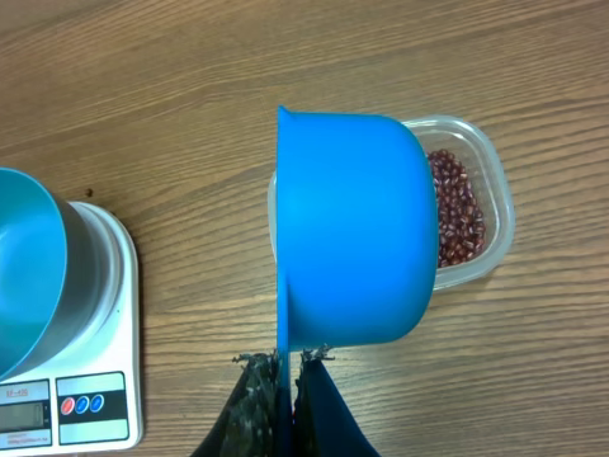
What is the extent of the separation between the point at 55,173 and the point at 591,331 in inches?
20.03

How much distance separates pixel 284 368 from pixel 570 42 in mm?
405

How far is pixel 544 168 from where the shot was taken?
13.08 inches

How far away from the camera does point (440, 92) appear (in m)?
0.366

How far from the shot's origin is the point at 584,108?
338mm

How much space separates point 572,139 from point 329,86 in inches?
8.30

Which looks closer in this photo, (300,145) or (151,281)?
(300,145)

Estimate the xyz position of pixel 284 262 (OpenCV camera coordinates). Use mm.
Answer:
(-4, 7, 88)

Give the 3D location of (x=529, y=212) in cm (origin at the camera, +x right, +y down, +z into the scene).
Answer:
(17.8, -1.3, 32.6)

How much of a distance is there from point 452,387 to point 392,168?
10.42 inches

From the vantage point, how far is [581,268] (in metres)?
0.310

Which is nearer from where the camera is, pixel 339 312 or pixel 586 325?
pixel 339 312

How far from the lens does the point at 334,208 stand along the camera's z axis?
0.090 m

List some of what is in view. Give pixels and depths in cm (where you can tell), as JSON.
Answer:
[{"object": "red-brown beans", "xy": [459, 216], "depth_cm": 29.6}, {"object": "clear plastic tub", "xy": [496, 178]}, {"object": "blue scoop", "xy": [352, 229], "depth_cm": 9.0}]

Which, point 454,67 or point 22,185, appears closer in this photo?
point 22,185

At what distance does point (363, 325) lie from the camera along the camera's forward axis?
0.316 feet

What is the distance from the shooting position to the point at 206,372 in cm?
34.7

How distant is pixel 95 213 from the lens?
1.221ft
